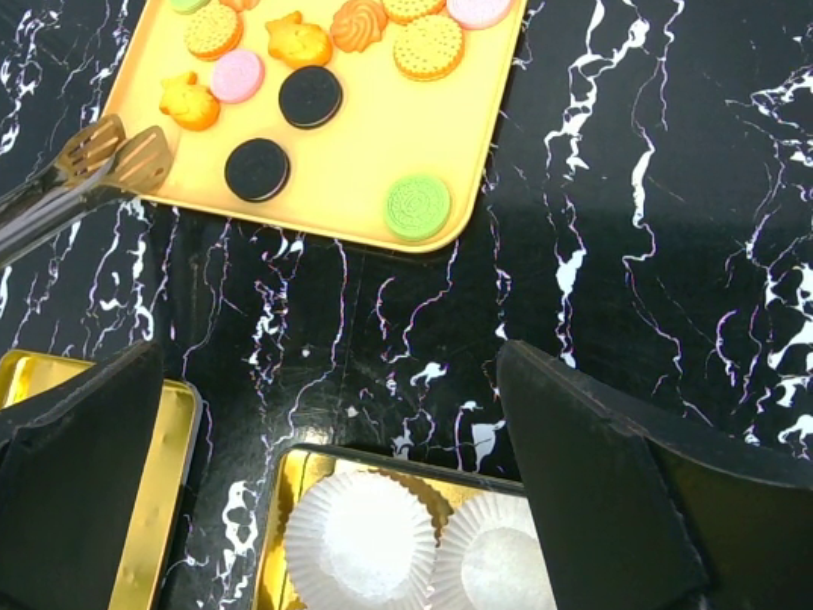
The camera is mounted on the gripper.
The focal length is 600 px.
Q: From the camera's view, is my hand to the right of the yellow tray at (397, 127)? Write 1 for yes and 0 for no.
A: 0
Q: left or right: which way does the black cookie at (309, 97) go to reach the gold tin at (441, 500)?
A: Right.
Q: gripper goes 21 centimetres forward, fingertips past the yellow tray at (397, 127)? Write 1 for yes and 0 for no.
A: 0
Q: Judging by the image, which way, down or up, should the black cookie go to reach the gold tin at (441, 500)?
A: Down.
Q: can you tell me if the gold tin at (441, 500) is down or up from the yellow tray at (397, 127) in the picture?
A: Down.
